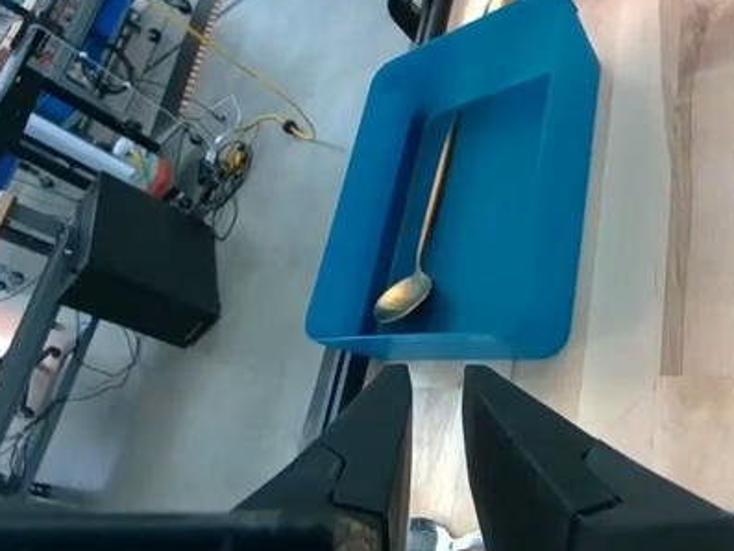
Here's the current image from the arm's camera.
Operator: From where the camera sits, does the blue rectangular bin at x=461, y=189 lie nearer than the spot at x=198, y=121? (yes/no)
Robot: yes
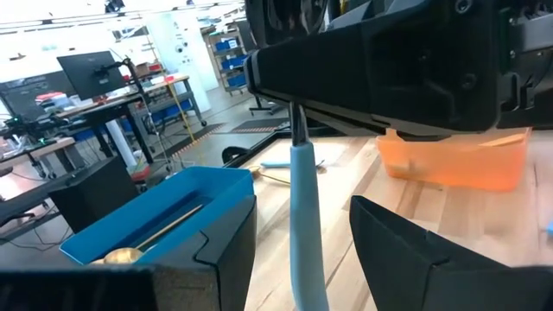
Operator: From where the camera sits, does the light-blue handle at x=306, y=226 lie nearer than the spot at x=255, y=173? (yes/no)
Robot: yes
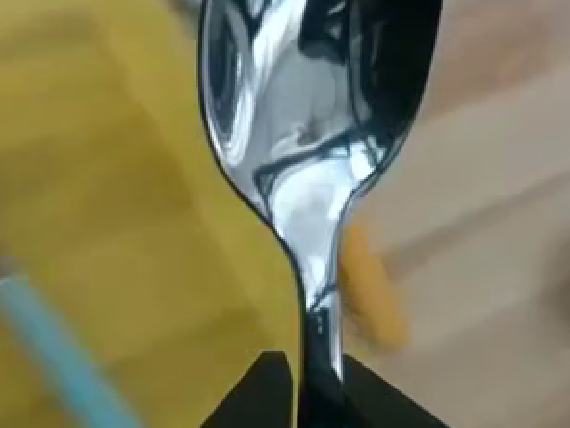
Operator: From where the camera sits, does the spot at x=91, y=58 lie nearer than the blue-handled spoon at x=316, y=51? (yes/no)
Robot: no
